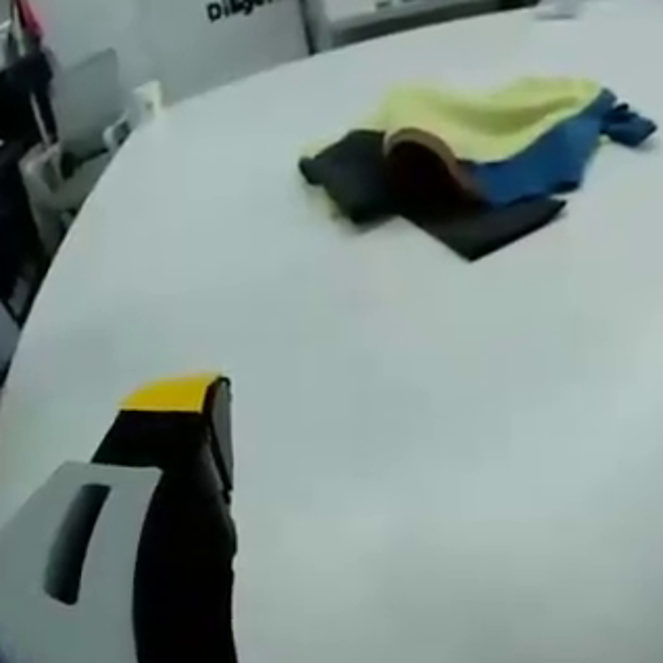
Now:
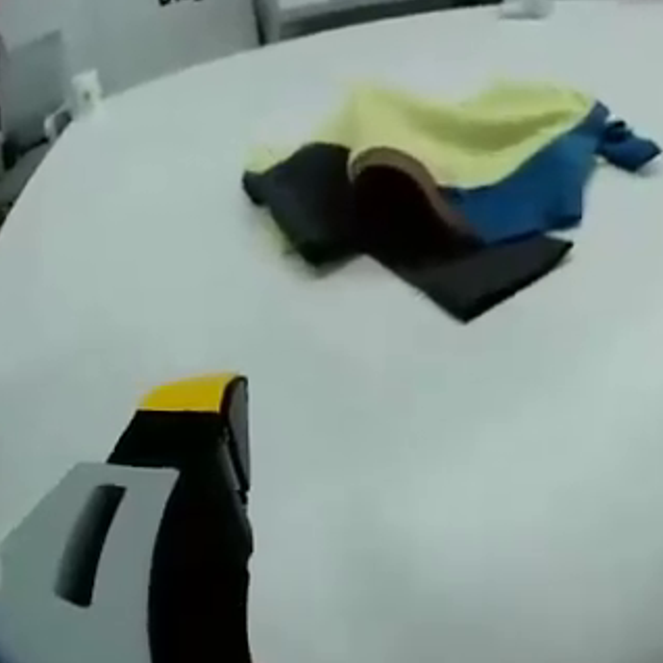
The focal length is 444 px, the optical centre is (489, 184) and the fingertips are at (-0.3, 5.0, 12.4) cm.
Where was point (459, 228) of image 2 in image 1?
[473, 192]
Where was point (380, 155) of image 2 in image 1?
[408, 134]
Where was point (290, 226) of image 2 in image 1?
[340, 195]
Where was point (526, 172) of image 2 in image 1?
[536, 148]
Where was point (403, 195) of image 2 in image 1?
[428, 166]
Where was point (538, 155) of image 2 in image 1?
[548, 134]
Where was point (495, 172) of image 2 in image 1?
[508, 148]
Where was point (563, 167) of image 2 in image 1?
[570, 144]
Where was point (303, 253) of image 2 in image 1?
[349, 214]
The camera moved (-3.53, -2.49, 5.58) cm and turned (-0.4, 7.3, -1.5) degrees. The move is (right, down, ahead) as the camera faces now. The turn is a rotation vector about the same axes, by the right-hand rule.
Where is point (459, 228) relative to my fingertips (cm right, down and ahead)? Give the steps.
In image 1: (473, 192)
Lens distortion: small
Without the rotation = (473, 192) rotated by (0.4, -7.3, 1.5) degrees = (416, 188)
Shift in x = 416 - 459 = -43 px
Pixels from centre = 416 - 489 = -73 px
Depth = (focal length * move right - pixels from centre * move ahead) / shift = (444 * (-3.53) - (-73) * 5.58) / (-43) = (-1567.32 - (-407.34)) / (-43) = -1159.98 / (-43) = 27.0 cm
Right of the camera = (x - centre x) * depth / focal length = (459 - 489) * 27.0 / 444 = -1.8 cm
Down from the camera = (y - centre y) * depth / focal length = (228 - 184) * 27.0 / 444 = 2.7 cm
Offset = (right, down, depth) - fingertips = (-1.8, 2.7, 27.0) - (-0.3, 5.0, 12.4) = (-1.5, -2.3, 14.6) cm
Would the fingertips close on that exact spot? no
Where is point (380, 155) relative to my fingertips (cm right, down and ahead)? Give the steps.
In image 1: (408, 134)
Lens distortion: small
Without the rotation = (408, 134) rotated by (0.4, -7.3, 1.5) degrees = (349, 126)
Shift in x = 349 - 380 = -31 px
Pixels from centre = 349 - 489 = -140 px
Depth = (focal length * move right - pixels from centre * move ahead) / shift = (444 * (-3.53) - (-140) * 5.58) / (-31) = (-1567.32 - (-781.2)) / (-31) = -786.12 / (-31) = 25.4 cm
Right of the camera = (x - centre x) * depth / focal length = (380 - 489) * 25.4 / 444 = -6.2 cm
Down from the camera = (y - centre y) * depth / focal length = (155 - 184) * 25.4 / 444 = -1.7 cm
Offset = (right, down, depth) - fingertips = (-6.2, -1.7, 25.4) - (-0.3, 5.0, 12.4) = (-5.9, -6.7, 13.0) cm
Would the fingertips close on that exact spot? no
